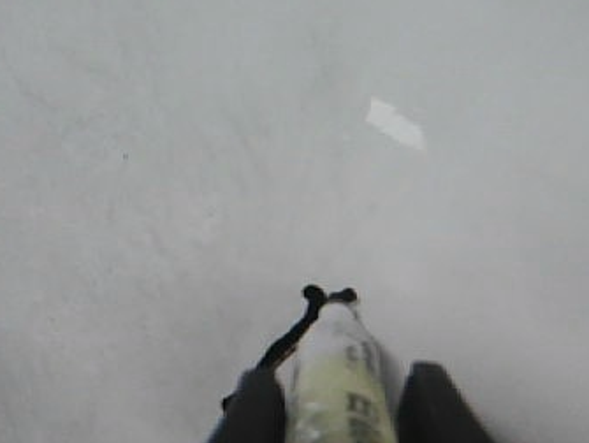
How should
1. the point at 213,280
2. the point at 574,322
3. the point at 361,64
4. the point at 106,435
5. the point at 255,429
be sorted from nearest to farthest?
the point at 255,429, the point at 574,322, the point at 361,64, the point at 213,280, the point at 106,435

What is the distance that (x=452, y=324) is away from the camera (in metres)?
0.172

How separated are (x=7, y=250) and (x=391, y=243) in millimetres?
129

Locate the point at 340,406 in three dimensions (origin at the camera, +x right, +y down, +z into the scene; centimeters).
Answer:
(0.5, 2.1, 9.6)

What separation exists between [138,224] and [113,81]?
38mm

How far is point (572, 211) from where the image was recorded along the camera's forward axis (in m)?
0.156

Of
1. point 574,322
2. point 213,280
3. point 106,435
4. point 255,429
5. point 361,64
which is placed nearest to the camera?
point 255,429

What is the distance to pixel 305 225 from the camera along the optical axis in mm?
193

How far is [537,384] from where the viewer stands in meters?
0.162

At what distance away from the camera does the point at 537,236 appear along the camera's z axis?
160 mm

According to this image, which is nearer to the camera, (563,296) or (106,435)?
(563,296)

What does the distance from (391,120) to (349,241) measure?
2.8cm

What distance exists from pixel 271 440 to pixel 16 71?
7.49 inches

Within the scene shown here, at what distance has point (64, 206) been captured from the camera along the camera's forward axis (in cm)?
24.2

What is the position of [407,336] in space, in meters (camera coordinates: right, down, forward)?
(0.023, 0.024, 0.178)

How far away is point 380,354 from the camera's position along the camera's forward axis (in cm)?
18.2

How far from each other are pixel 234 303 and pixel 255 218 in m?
0.021

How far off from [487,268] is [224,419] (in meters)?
0.085

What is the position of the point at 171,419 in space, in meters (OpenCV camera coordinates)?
(-0.031, 0.049, 0.219)

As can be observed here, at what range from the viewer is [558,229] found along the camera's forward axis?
15.8 centimetres

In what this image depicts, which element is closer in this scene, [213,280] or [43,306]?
[213,280]

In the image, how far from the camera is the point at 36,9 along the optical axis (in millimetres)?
247

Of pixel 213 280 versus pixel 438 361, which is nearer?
pixel 438 361
